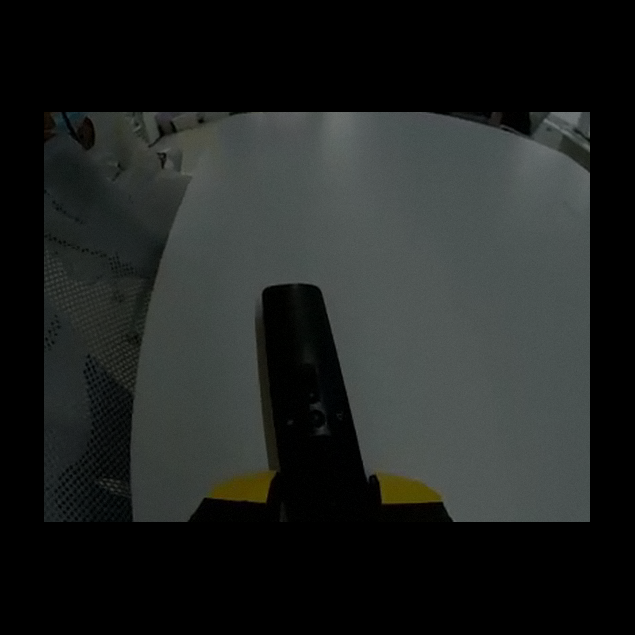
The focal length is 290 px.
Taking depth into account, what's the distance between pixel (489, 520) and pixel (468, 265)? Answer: 182 mm.
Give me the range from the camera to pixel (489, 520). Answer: 98 mm.
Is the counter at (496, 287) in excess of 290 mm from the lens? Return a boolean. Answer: False
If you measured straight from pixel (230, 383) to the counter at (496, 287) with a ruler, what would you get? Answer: 200 mm.
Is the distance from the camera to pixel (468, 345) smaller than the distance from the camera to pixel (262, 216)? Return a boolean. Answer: True
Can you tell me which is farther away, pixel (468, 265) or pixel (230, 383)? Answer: Pixel (468, 265).
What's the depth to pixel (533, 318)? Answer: 172 mm.
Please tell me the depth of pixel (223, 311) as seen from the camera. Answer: 178 mm.
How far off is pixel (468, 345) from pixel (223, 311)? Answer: 159 mm.
